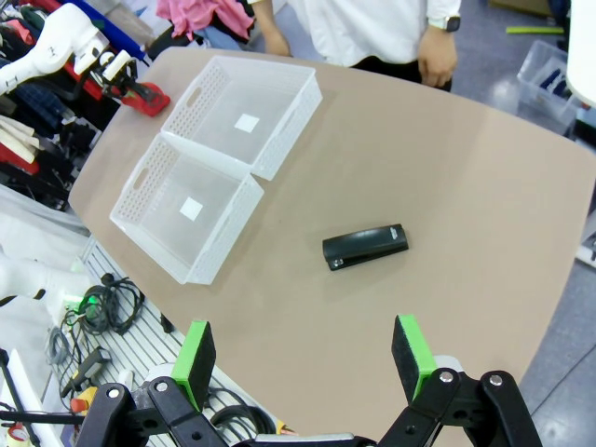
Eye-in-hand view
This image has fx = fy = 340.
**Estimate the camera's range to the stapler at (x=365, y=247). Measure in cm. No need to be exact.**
45 cm

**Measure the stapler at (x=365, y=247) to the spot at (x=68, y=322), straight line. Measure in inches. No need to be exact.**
35 in

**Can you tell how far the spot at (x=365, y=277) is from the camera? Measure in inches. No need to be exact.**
19 in

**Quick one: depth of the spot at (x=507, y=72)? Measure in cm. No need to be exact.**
141 cm

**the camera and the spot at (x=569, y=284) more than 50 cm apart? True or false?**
true

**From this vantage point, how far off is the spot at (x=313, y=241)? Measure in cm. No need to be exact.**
53 cm

